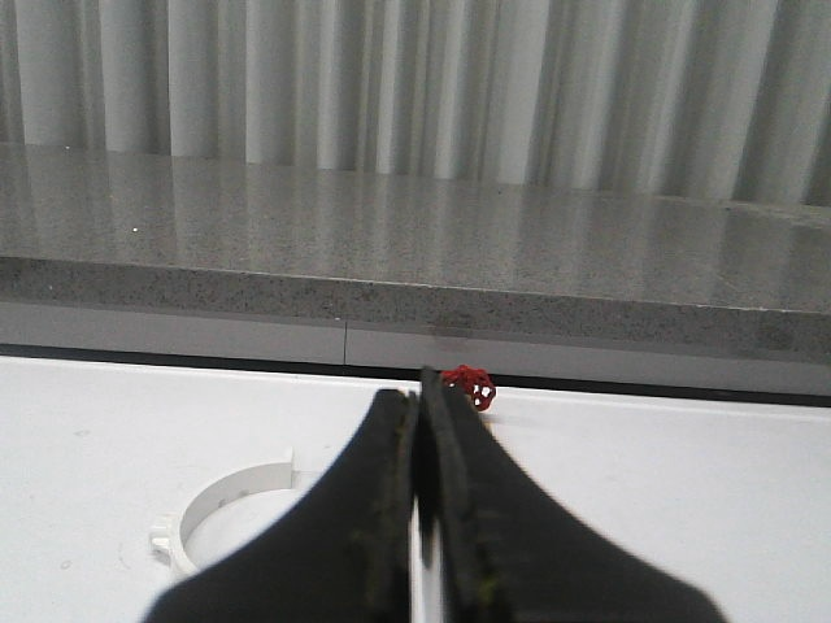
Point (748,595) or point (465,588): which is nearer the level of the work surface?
point (748,595)
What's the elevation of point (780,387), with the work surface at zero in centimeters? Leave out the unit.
1.5
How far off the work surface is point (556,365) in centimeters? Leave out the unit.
2.2
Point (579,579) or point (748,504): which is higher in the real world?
point (579,579)
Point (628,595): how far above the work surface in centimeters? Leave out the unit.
23.1
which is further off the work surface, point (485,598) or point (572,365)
point (485,598)
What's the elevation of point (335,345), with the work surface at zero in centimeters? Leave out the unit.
2.8
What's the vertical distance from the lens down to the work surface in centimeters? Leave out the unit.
27.7
